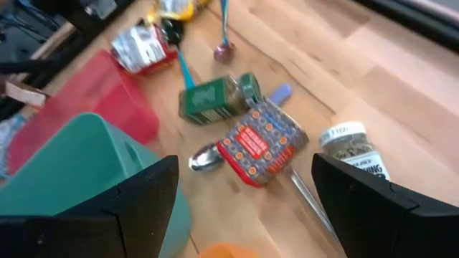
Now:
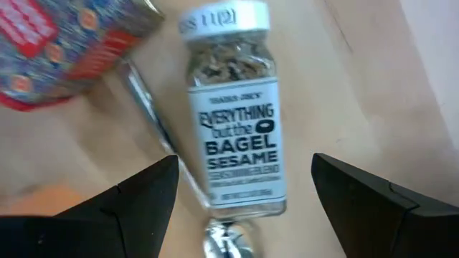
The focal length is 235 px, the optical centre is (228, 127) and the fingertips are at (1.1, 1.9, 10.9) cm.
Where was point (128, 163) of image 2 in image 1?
[289, 228]
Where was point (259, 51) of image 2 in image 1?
[363, 142]
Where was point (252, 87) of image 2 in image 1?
[364, 158]
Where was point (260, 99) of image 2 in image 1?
[371, 163]
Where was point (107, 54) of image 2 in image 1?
[284, 158]
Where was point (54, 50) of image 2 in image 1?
[268, 154]
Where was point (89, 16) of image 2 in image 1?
[283, 139]
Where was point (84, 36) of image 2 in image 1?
[280, 147]
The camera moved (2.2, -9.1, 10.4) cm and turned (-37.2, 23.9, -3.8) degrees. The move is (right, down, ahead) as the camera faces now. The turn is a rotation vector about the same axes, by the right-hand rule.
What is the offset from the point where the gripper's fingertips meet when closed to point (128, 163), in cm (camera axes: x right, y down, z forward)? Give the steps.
In image 1: (289, 228)
Lens distortion: small
Without the rotation = (289, 228) rotated by (37.2, -23.9, 3.8) degrees = (184, 66)
Parallax in y = 66 - 163 = -97 px
Pixels from centre = 66 - 127 = -61 px
Depth = (focal length · move down - pixels from centre · move ahead) / parallax = (235 · (-9.1) - (-61) · 10.4) / (-97) = (-2138.5 - (-634.4)) / (-97) = -1504.1 / (-97) = 15.5 cm
Right of the camera = (x - centre x) · depth / focal length = (128 - 228) · 15.5 / 235 = -6.6 cm
Down from the camera = (y - centre y) · depth / focal length = (163 - 127) · 15.5 / 235 = 2.4 cm
Offset = (right, down, depth) - fingertips = (-6.6, 2.4, 15.5) - (1.1, 1.9, 10.9) = (-7.7, 0.5, 4.6) cm
Between the fingers? no
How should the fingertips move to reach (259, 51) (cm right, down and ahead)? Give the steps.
In image 1: (363, 142)
Lens distortion: small
Without the rotation = (363, 142) rotated by (37.2, -23.9, 3.8) degrees = (266, -14)
Parallax in y = -14 - 51 = -65 px
Pixels from centre = -14 - 127 = -141 px
Depth = (focal length · move down - pixels from centre · move ahead) / parallax = (235 · (-9.1) - (-141) · 10.4) / (-65) = (-2138.5 - (-1466.4)) / (-65) = -672.1 / (-65) = 10.3 cm
Right of the camera = (x - centre x) · depth / focal length = (259 - 228) · 10.3 / 235 = 1.4 cm
Down from the camera = (y - centre y) · depth / focal length = (51 - 127) · 10.3 / 235 = -3.3 cm
Offset = (right, down, depth) - fingertips = (1.4, -3.3, 10.3) - (1.1, 1.9, 10.9) = (0.3, -5.2, -0.6) cm
Between the fingers? no
